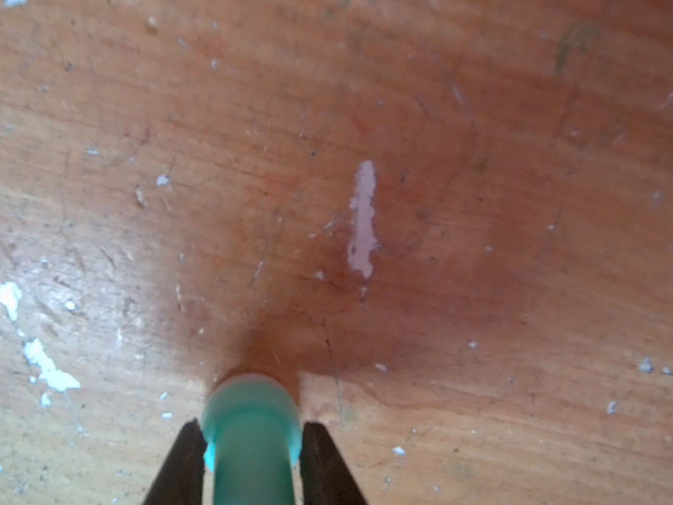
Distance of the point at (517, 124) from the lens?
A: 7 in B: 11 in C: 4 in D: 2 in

C

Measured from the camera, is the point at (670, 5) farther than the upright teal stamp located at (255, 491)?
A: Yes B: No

A

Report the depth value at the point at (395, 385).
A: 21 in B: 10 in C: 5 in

C

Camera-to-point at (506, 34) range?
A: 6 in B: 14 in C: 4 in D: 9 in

C

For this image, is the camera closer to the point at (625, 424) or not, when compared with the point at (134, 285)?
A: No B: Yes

A

